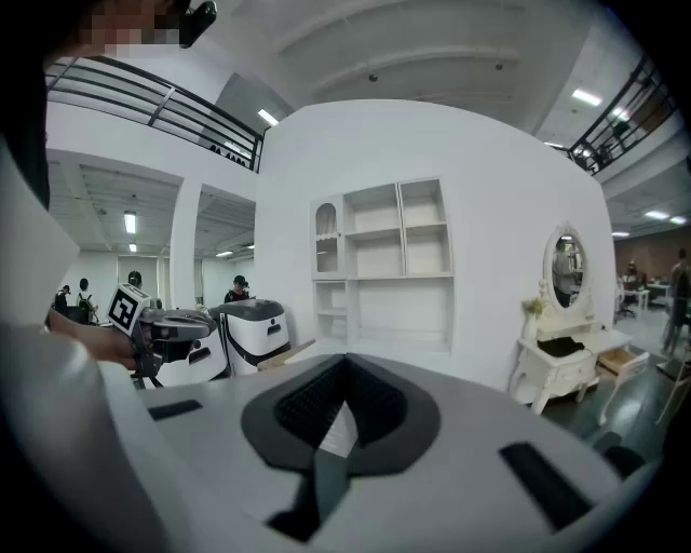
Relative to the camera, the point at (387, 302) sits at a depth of 123.8 cm.
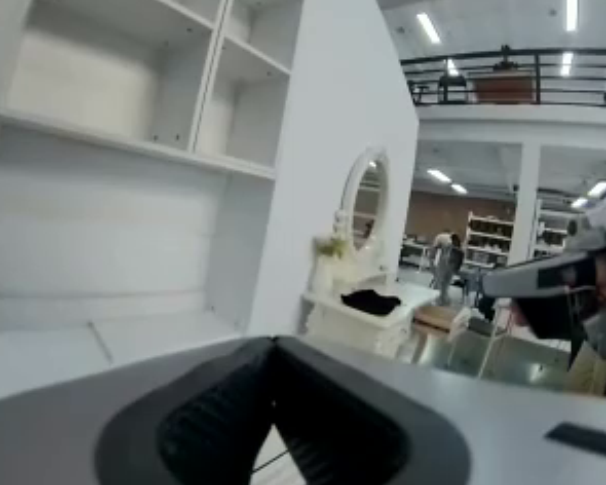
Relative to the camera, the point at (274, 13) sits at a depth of 85.6 cm.
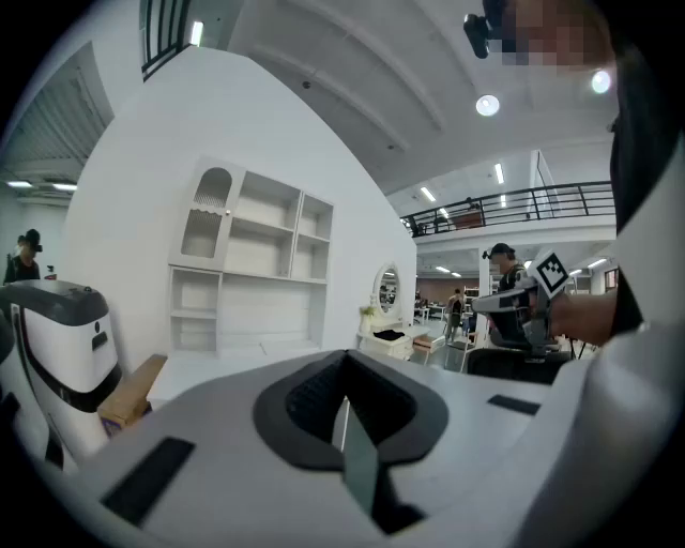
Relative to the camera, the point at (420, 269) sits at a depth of 616.6 cm.
